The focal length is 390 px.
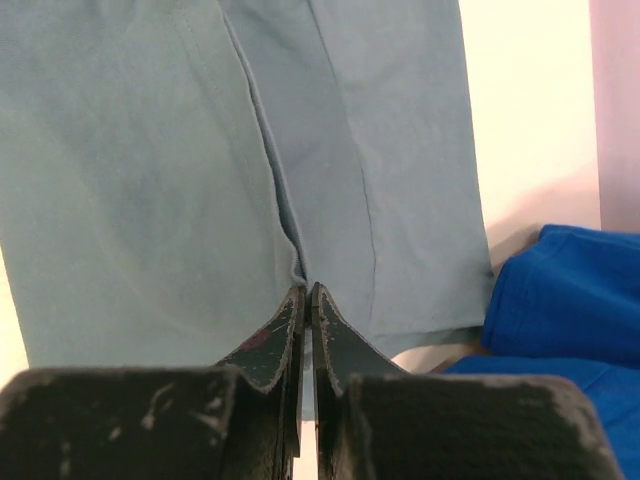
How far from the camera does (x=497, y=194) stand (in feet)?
1.19

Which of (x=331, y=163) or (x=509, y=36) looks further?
(x=509, y=36)

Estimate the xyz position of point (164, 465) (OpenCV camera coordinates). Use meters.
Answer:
(-0.012, 0.017, 0.029)

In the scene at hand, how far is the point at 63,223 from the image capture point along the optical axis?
0.641 feet

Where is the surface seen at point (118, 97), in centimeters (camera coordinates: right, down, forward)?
(-10.5, -7.6, 20.3)

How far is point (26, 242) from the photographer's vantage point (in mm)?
188

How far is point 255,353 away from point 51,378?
53 mm

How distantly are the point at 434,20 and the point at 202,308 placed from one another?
0.901 ft

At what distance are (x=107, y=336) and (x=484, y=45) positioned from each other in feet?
1.19

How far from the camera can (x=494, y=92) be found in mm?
348

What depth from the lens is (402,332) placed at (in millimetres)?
314

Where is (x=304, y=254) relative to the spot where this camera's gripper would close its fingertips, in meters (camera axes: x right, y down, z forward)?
(-0.006, -0.013, 0.108)

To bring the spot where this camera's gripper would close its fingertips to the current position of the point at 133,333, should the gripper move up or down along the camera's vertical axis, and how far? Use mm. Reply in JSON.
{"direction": "down", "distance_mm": 29}

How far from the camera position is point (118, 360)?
21.0cm

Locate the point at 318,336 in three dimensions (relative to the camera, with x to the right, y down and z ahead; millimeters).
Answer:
(0, 23, 97)

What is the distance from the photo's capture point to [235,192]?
0.761 ft

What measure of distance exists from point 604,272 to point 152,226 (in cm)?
32.3

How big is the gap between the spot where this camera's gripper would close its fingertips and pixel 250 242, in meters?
0.10

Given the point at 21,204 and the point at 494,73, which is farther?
the point at 494,73

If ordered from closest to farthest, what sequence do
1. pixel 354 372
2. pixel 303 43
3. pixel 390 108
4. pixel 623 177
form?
pixel 354 372 → pixel 303 43 → pixel 390 108 → pixel 623 177

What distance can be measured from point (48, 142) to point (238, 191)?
97mm

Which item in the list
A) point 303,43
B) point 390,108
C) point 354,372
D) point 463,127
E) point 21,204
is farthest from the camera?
point 463,127

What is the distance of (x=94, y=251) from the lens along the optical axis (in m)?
0.20

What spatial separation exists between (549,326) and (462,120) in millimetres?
178

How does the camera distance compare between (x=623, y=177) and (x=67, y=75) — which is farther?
(x=623, y=177)

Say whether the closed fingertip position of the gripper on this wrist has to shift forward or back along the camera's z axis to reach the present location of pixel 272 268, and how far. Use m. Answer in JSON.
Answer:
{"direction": "forward", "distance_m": 0.090}

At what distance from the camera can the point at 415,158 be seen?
306 mm
